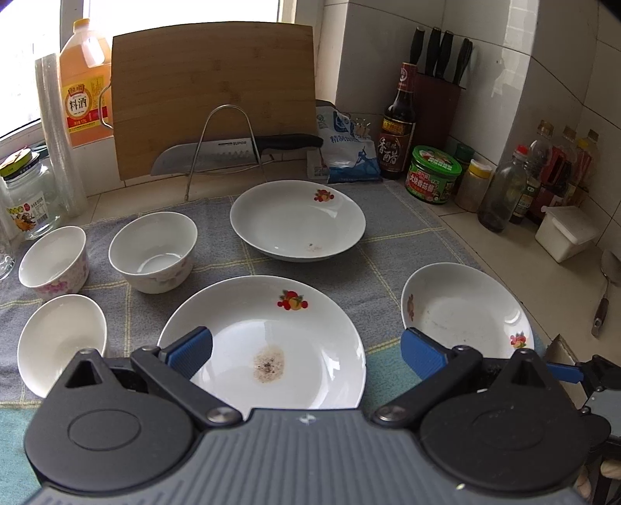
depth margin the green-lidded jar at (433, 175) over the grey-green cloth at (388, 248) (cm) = 7.6
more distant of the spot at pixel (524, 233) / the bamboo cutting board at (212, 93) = spot at pixel (524, 233)
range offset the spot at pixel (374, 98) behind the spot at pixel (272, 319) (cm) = 27.0
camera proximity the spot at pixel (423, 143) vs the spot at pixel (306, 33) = spot at pixel (306, 33)
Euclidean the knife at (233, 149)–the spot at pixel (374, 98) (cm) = 32.8
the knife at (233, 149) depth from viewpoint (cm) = 43.0
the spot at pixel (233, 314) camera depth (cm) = 26.4
